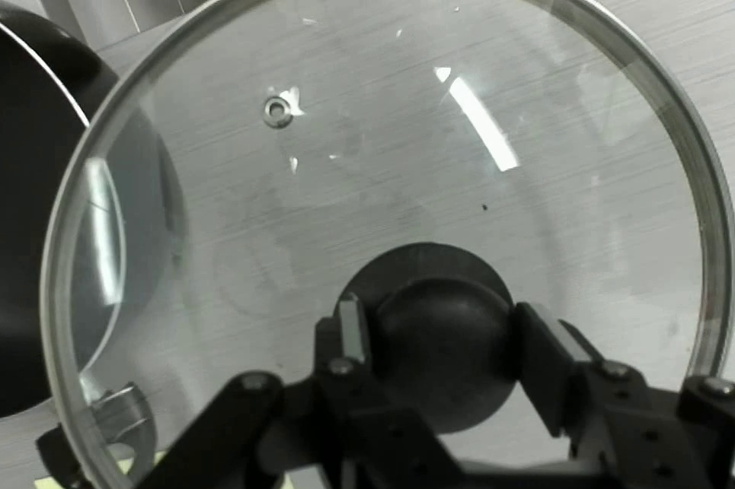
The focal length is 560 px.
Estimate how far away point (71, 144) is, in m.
0.382
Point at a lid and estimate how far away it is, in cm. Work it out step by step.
Position in the image: (326, 131)
Edges: (43, 276), (708, 139)
Span in the image = √((708 − 43)² + (276 − 139)²) = 679 px
Real span ≈ 24.0 cm
Depth = focal length × real span ÷ span in the image = 560 × 24.0 ÷ 679 = 19.8 cm
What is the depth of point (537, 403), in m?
0.152
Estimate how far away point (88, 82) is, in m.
0.291
